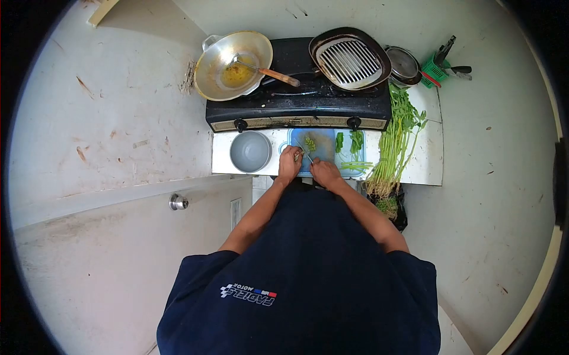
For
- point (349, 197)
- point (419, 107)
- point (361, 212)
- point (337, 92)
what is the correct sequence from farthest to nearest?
1. point (419, 107)
2. point (337, 92)
3. point (349, 197)
4. point (361, 212)

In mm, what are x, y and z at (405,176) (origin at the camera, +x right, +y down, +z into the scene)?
(497, -31, 666)

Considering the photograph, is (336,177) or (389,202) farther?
(389,202)

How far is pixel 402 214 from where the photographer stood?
1.03m

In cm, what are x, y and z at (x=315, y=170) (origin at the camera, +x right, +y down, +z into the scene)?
(9.2, -4.8, 61.4)

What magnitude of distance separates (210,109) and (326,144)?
0.47 m

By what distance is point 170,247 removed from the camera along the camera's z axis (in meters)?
0.62

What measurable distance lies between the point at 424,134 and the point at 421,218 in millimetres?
459

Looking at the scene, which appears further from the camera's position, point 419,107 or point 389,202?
point 389,202

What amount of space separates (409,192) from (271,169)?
859mm

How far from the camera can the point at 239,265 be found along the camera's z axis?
26.6 cm

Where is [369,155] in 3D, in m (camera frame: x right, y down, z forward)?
(0.331, -0.118, 0.687)

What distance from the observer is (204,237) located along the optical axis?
35.18 inches

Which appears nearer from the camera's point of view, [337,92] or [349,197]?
[349,197]

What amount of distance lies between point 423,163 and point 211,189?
1.06 meters

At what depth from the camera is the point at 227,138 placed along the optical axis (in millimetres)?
771

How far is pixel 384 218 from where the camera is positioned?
403 millimetres

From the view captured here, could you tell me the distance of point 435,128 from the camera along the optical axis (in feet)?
2.06

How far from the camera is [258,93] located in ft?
1.93

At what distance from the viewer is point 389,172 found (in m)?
0.66

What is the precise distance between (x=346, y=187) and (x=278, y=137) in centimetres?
35.5

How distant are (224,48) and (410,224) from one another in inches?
52.01

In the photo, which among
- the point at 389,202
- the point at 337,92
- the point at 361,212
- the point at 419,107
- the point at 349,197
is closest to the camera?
the point at 361,212
